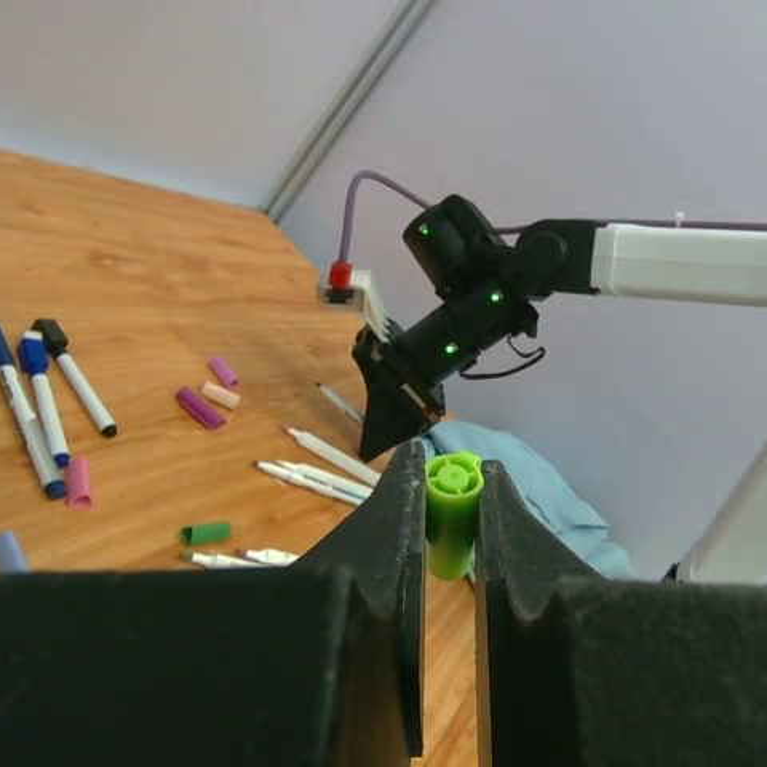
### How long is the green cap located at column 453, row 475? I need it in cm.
2.6

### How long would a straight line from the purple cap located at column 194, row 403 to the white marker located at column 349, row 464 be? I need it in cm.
14.8

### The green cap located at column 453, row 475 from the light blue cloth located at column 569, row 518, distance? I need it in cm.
65.6

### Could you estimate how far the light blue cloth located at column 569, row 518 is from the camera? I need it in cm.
75.0

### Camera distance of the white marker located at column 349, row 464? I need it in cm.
57.1

